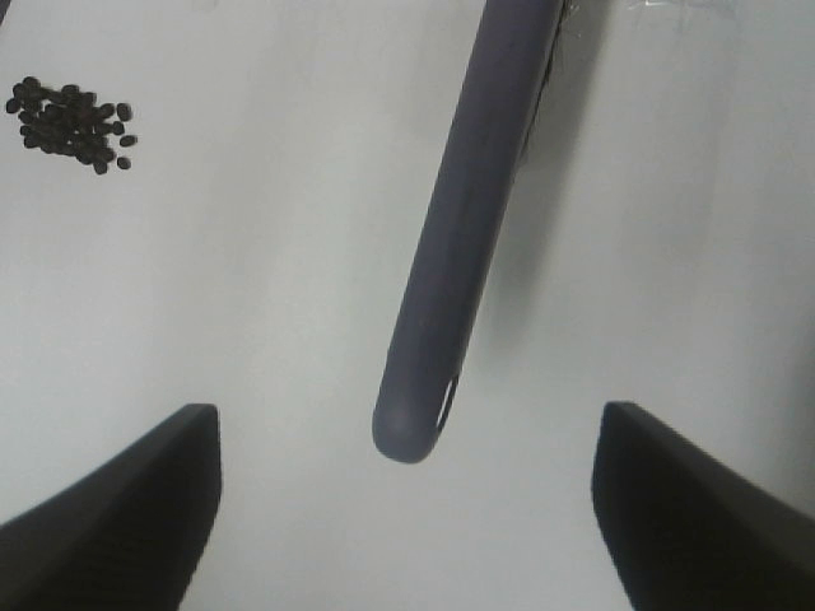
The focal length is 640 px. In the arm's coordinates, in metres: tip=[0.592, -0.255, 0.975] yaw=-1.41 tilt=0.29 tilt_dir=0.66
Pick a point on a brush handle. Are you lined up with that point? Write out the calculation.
Brush handle: pixel (466, 243)
Spot straight below the gripper: (443, 338)
Error right in the image ≈ 0.007 m
Error up in the image ≈ 0.033 m
Image right, in the arm's axes = (cos(yaw), sin(yaw)) = (cos(-1.41), sin(-1.41)) = (0.160, -0.987)
Image up, in the arm's axes = (-sin(yaw), cos(yaw)) = (0.987, 0.160)
Move = error right × image right + error up × image up = 0.007 × (0.160, -0.987) + 0.033 × (0.987, 0.160) = (0.034, -0.002) m
Target = tip + move = (0.592, -0.255) + (0.034, -0.002) = (0.626, -0.257) m
Length of the move = √(0.034² + (-0.002)²) = 0.034 m
Lined up (within 0.02 m)? 0.034 ≥ 0.02, so no
